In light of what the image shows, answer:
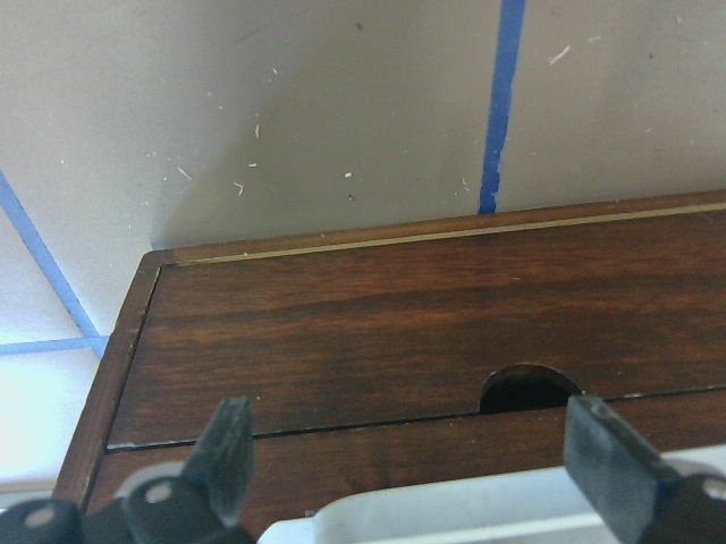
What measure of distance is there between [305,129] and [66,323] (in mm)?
195

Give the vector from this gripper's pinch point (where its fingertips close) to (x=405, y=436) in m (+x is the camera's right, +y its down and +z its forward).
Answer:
(0.001, 0.021, 0.030)

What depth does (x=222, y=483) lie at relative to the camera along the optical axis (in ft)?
0.386

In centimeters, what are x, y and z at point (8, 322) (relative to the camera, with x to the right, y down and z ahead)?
(-21.5, 3.1, 31.2)

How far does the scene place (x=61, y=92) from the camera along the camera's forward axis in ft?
0.726

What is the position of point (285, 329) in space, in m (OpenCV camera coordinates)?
(-0.038, 0.026, 0.232)

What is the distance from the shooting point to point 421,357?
8.46 inches

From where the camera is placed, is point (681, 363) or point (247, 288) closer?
point (681, 363)

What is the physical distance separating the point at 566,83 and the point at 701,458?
158 millimetres

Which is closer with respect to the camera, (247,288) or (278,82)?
(278,82)

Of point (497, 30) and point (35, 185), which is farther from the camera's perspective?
point (35, 185)

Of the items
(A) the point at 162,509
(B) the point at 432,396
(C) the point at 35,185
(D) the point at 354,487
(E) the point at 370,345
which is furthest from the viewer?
(C) the point at 35,185

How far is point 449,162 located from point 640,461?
17.5 centimetres

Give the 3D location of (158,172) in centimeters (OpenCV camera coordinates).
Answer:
(-10.1, -4.6, 25.0)

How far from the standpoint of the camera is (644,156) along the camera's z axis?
26.0cm

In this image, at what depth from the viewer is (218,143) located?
242 millimetres

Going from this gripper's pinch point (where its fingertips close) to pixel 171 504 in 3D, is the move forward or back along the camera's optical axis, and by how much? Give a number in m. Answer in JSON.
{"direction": "back", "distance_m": 0.066}

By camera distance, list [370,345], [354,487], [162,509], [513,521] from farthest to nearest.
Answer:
[370,345] → [354,487] → [513,521] → [162,509]

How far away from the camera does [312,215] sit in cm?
27.2

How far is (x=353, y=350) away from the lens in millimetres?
220

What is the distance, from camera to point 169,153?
243 millimetres

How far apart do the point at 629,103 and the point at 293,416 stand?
20.1 centimetres

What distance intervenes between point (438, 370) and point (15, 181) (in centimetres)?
21.4

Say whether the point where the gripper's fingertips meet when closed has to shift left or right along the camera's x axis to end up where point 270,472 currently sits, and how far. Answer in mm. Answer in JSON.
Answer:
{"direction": "left", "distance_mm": 47}

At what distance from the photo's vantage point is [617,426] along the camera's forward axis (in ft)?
0.393

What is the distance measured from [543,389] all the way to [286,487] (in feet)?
0.347

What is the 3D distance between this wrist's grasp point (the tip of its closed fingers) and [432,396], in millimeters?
45
